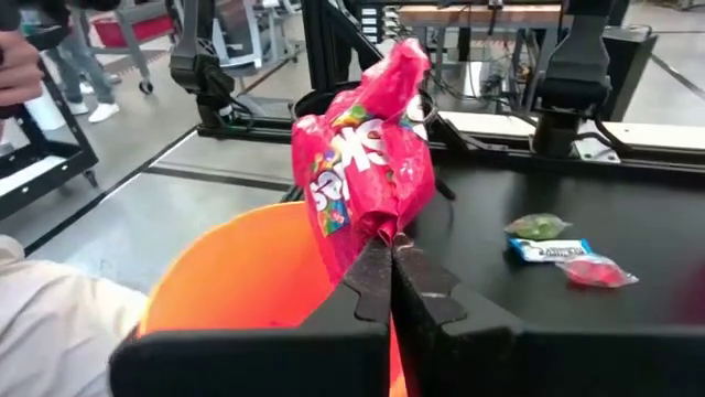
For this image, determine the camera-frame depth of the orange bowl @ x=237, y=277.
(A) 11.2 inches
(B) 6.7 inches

A

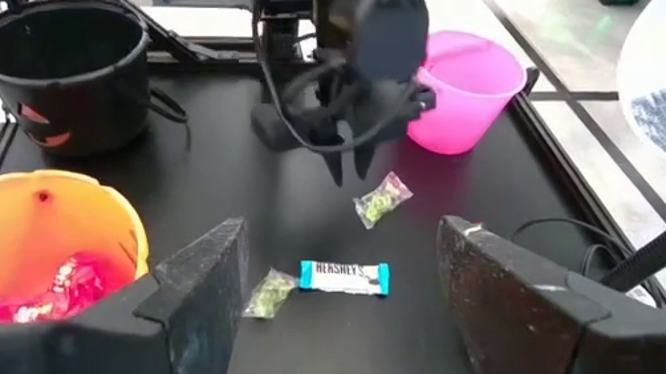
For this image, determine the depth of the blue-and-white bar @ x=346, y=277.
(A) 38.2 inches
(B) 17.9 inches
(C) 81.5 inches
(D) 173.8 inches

B

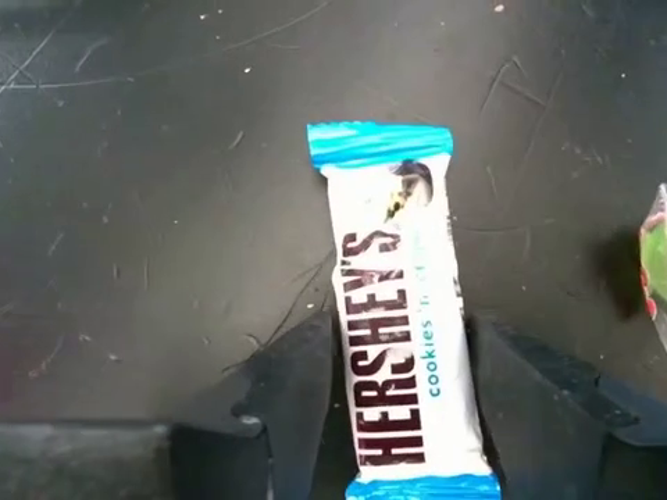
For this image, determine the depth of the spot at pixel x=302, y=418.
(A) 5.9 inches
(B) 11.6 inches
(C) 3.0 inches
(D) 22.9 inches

C

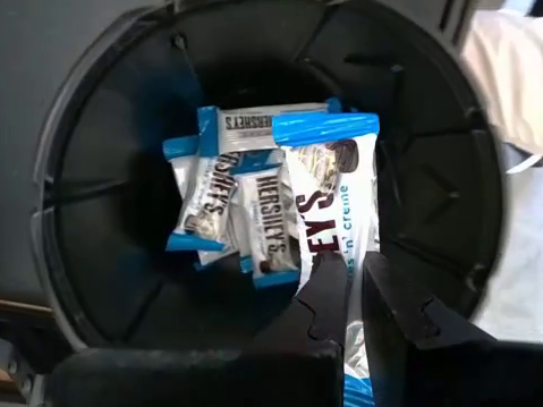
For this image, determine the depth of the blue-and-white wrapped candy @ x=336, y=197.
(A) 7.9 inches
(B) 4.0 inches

B

